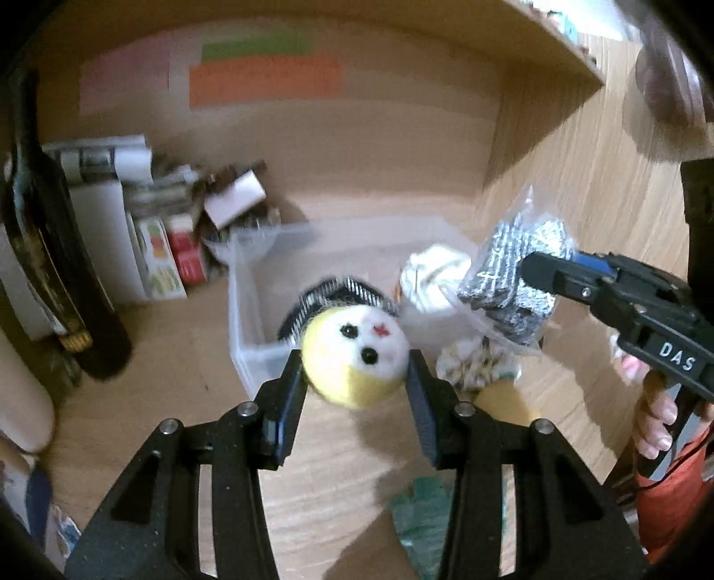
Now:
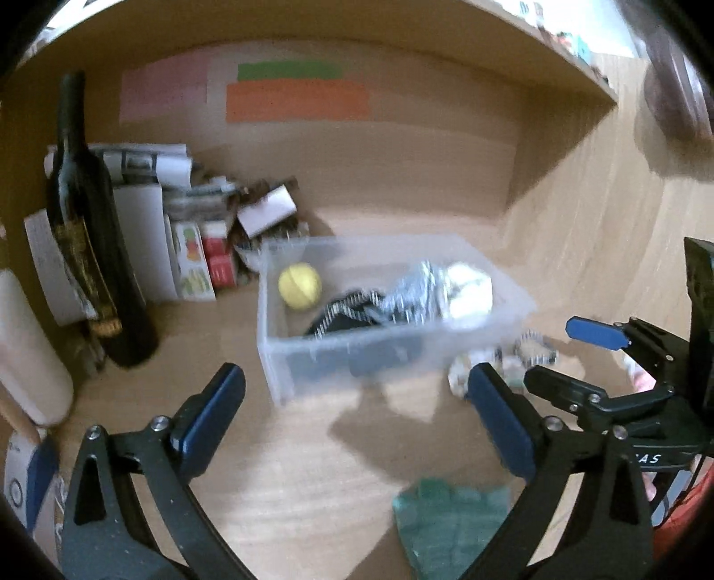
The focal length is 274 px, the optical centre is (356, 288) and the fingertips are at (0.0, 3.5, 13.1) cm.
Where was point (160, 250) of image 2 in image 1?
[124, 250]
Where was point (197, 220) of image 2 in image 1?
[161, 215]
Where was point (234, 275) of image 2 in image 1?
[204, 270]
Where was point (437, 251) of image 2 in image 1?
[414, 233]
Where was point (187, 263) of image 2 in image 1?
[154, 261]
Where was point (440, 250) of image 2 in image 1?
[417, 231]
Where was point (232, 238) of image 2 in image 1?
[199, 231]
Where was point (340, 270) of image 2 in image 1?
[313, 257]
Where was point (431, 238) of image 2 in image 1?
[408, 218]
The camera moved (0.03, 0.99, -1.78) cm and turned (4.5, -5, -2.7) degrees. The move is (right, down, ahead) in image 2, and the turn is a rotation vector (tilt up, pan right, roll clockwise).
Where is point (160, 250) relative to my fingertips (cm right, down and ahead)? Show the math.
Match in image 1: (124, 250)
Lens distortion: too large to triangulate
Depth by eye ~ 24.3 cm
Right of the camera ~ -21.7 cm
Down from the camera ~ -4.3 cm
Offset = (right, down, depth) - fingertips = (-21.7, -4.3, 24.3) - (0.0, 3.5, 13.1) = (-21.7, -7.8, 11.2) cm
If I closed now, would that point be between the fingertips? no
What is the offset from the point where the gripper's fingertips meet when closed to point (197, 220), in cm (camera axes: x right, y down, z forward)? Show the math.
Match in image 1: (161, 215)
Lens distortion: too large to triangulate
Depth by eye ~ 25.9 cm
Right of the camera ~ -17.7 cm
Down from the camera ~ -7.6 cm
Offset = (right, down, depth) - fingertips = (-17.7, -7.6, 25.9) - (0.0, 3.5, 13.1) = (-17.7, -11.1, 12.8) cm
If I closed now, would that point be between the fingertips? no
